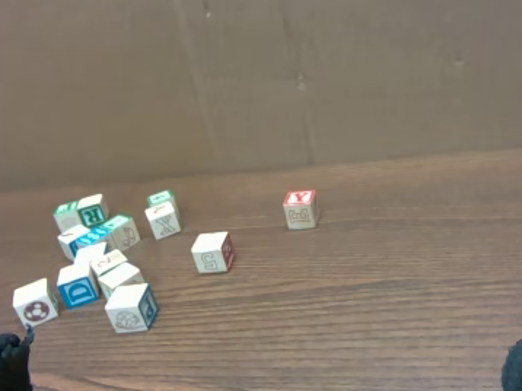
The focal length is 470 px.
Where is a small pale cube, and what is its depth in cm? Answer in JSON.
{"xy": [131, 308], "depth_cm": 39.4}
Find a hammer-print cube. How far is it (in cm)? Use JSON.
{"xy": [301, 204], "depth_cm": 49.5}
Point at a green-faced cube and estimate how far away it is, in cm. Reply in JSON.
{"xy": [94, 210], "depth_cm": 61.3}
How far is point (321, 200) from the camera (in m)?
0.555
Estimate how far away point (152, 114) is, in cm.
69.3
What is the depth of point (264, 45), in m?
0.599
